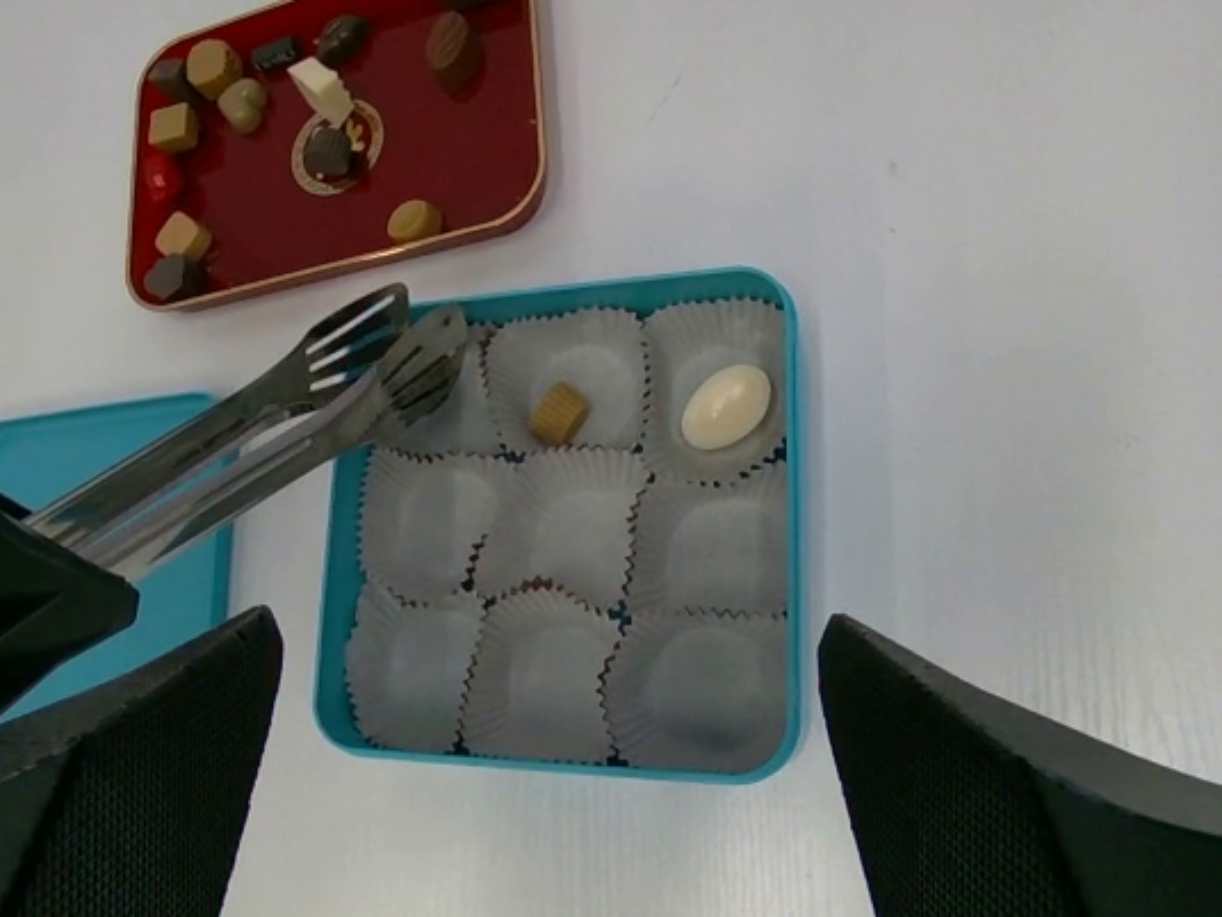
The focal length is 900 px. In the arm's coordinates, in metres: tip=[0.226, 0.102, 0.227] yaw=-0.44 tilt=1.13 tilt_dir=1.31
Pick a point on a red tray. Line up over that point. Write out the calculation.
Red tray: at (463, 153)
Going straight down, the gripper lands at: (742, 691)
Offset right in the image ≈ -0.126 m
Offset up in the image ≈ 0.261 m
Image right, in the arm's axes = (cos(yaw), sin(yaw)) = (cos(-0.44), sin(-0.44)) = (0.905, -0.426)
Image up, in the arm's axes = (-sin(yaw), cos(yaw)) = (0.426, 0.905)
Move = offset right × image right + offset up × image up = -0.126 × (0.905, -0.426) + 0.261 × (0.426, 0.905) = (-0.003, 0.290) m
Goal = tip + move = (0.226, 0.102) + (-0.003, 0.290) = (0.223, 0.392) m
Distance to move = √((-0.003)² + 0.290²) = 0.290 m
Already lined up (within 0.02 m)? 0.290 ≥ 0.02, so no
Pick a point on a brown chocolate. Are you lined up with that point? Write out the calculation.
Brown chocolate: at (454, 49)
Going straight down, the gripper lands at: (742, 691)
Offset right in the image ≈ -0.126 m
Offset up in the image ≈ 0.309 m
Image right, in the arm's axes = (cos(yaw), sin(yaw)) = (cos(-0.44), sin(-0.44)) = (0.905, -0.426)
Image up, in the arm's axes = (-sin(yaw), cos(yaw)) = (0.426, 0.905)
Move = offset right × image right + offset up × image up = -0.126 × (0.905, -0.426) + 0.309 × (0.426, 0.905) = (0.018, 0.333) m
Goal = tip + move = (0.226, 0.102) + (0.018, 0.333) = (0.244, 0.435) m
Distance to move = √(0.018² + 0.333²) = 0.333 m
Lined up (within 0.02 m)? 0.333 ≥ 0.02, so no
